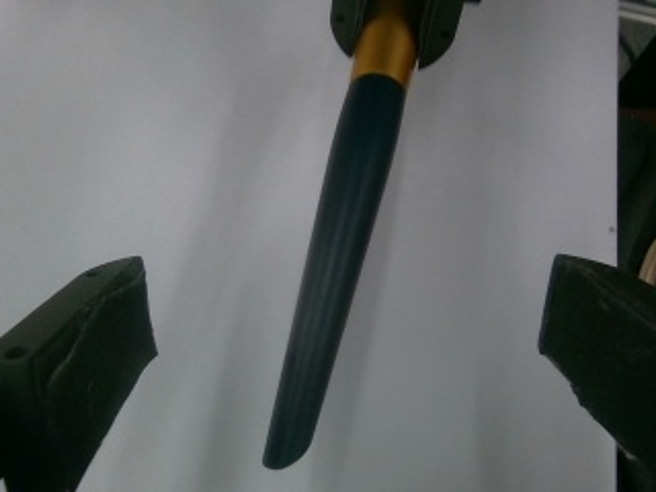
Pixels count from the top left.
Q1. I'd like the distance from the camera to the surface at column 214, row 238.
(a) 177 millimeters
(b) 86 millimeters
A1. a

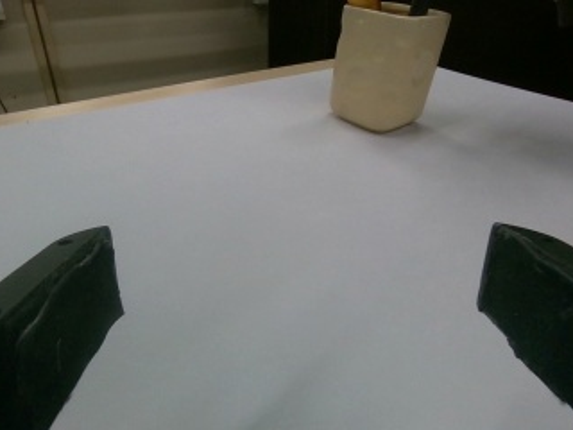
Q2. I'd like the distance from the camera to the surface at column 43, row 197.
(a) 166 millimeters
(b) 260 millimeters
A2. b

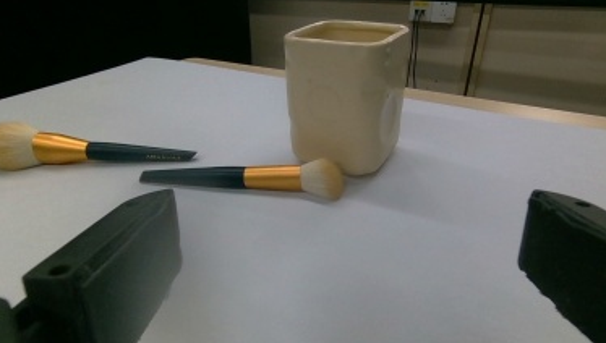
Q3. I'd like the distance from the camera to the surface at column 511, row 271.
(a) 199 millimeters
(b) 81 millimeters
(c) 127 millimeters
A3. a

